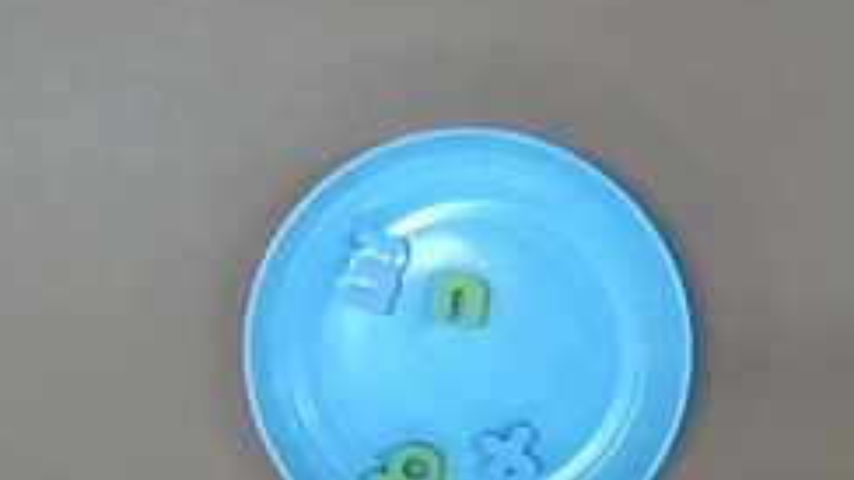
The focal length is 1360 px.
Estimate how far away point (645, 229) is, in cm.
59.8
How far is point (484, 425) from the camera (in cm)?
62.7
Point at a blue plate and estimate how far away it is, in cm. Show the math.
Location: (470, 324)
Opposite edges: (246, 350), (691, 350)
Span in pixels = 691 − 246 = 445 px
Actual span ≈ 19.9 cm
Distance = focal length × actual span ÷ span in pixels = 1360 × 19.9 ÷ 445 = 60.8 cm
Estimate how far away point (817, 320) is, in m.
0.626
